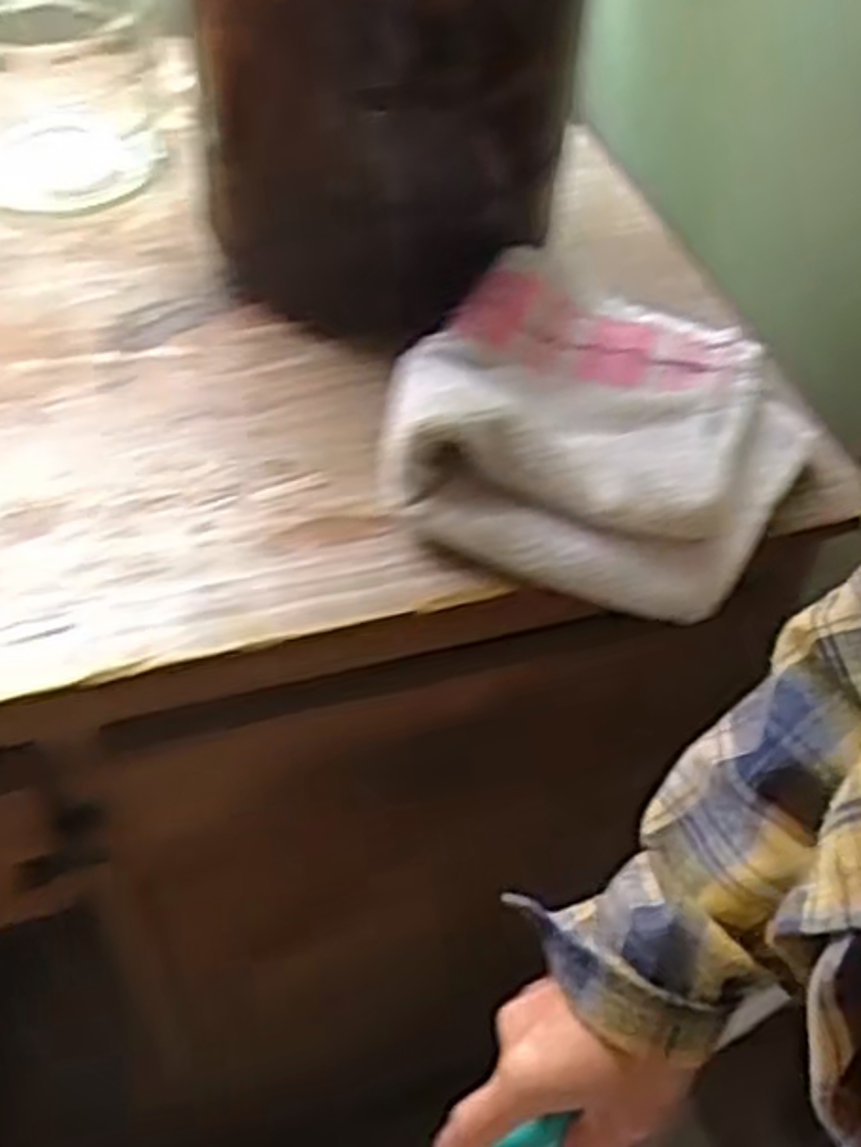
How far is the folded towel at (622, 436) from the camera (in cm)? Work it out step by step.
Opposite edges: (396, 366), (774, 518)
Real size ≈ 20.0 cm
Size in the image = √((774 − 396)² + (518 − 366)²) = 407 px
Focal length ≈ 1160 px
Depth = focal length × real size / size in the image = 1160 × 20.0 / 407 = 57.0 cm
